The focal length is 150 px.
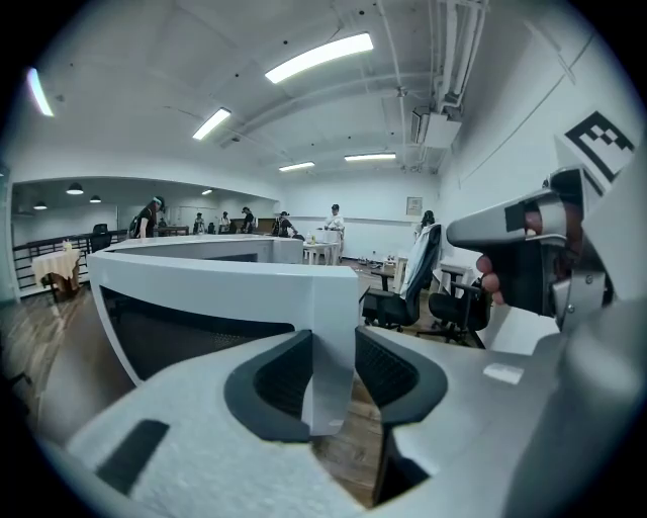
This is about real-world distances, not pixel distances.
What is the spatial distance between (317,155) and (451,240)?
16.722ft

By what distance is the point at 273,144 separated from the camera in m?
3.589

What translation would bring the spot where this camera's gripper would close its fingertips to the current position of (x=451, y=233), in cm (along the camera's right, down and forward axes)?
(11.2, -7.6, 1.2)

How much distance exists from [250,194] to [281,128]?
2.475m

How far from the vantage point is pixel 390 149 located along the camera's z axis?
3.324 m

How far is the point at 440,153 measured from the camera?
2835 mm

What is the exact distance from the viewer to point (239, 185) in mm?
4147

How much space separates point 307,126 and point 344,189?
230.7 centimetres

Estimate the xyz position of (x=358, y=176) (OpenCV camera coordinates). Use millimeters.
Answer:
(1031, -2631, 4591)

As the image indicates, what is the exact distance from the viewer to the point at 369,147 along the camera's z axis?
3491 millimetres

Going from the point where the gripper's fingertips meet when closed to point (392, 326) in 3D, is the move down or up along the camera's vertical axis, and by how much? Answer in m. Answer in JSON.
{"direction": "down", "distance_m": 0.657}

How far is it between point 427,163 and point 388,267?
125.78 inches

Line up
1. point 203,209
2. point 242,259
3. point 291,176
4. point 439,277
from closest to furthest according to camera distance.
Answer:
point 242,259 < point 439,277 < point 203,209 < point 291,176

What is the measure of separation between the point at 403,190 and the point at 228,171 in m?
5.283

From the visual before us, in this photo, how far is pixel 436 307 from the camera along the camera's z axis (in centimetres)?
118.2

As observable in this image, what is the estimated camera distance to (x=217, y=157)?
10.875ft

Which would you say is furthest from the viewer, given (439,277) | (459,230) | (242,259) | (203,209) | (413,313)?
(203,209)

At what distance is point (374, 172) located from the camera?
4380mm

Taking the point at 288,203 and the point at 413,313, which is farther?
the point at 288,203

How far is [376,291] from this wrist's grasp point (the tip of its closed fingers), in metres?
1.019

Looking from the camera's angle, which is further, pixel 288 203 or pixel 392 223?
pixel 288 203

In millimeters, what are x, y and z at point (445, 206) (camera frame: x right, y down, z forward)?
(2951, -1254, 3148)

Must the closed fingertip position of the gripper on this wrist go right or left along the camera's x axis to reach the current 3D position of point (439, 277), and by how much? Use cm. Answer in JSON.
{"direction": "right", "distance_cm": 249.7}

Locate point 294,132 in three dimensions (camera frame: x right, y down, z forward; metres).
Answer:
(-0.783, -3.067, 3.087)

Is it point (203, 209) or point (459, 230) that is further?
point (203, 209)

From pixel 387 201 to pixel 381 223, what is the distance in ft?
2.253

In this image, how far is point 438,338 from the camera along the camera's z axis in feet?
4.416
